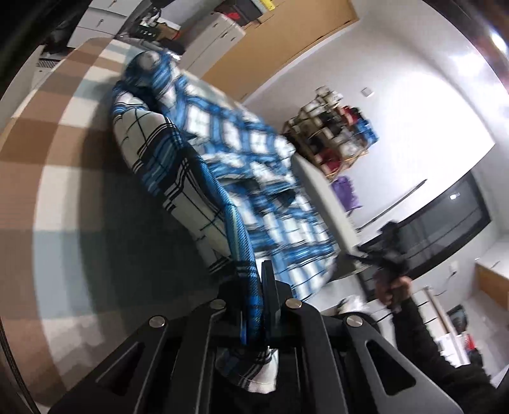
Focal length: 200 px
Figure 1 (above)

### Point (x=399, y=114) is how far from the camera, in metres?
about 1.27 meters

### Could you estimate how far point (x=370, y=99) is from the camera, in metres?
about 1.42 meters

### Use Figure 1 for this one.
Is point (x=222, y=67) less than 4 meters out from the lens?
yes

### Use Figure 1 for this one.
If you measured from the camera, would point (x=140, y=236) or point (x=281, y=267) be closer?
point (x=140, y=236)

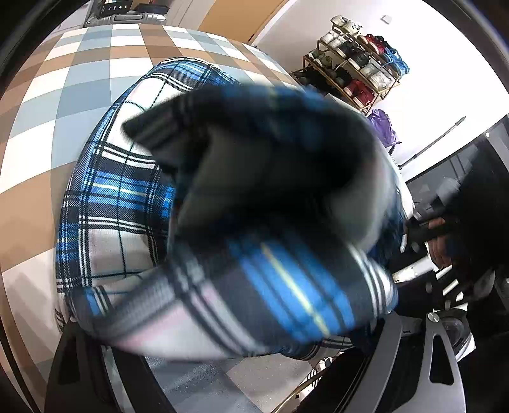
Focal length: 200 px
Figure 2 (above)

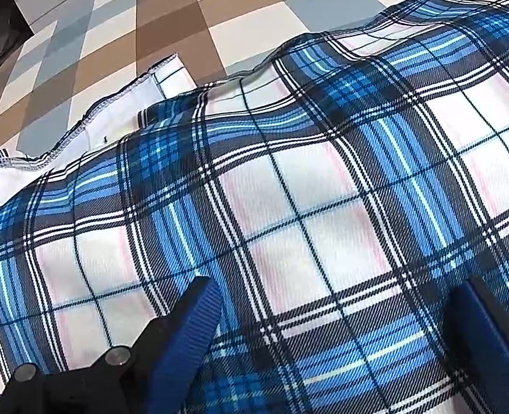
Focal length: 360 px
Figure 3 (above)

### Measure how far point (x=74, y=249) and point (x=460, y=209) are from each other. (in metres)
about 0.15 meters

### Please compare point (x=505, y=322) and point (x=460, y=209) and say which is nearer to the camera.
point (x=505, y=322)

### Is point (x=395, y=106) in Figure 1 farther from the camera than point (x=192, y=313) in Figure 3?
yes

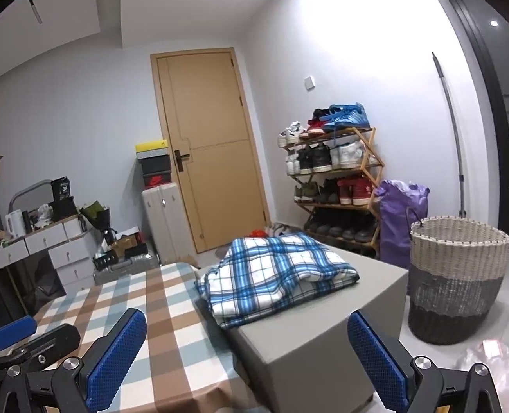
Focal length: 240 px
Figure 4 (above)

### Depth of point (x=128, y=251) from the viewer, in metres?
about 1.49 meters

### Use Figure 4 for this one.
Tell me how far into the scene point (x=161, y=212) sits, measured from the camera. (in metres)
about 1.73 meters

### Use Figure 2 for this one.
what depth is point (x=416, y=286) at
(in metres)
about 0.13 meters

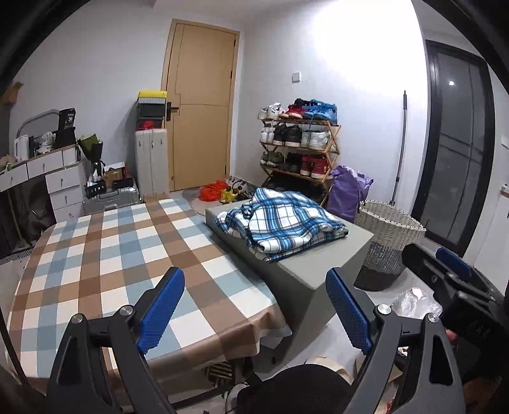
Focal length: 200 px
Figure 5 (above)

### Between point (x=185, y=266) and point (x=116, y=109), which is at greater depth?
point (x=116, y=109)

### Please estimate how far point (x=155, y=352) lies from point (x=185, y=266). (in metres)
about 0.19 meters

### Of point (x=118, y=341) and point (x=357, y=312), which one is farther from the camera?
point (x=357, y=312)

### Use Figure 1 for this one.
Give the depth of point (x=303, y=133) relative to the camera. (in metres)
about 1.66 meters

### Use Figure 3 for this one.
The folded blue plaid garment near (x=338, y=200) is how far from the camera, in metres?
about 0.12 meters

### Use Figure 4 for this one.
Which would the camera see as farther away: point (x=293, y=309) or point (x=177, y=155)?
point (x=177, y=155)

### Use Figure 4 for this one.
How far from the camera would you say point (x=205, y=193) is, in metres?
about 2.28 meters

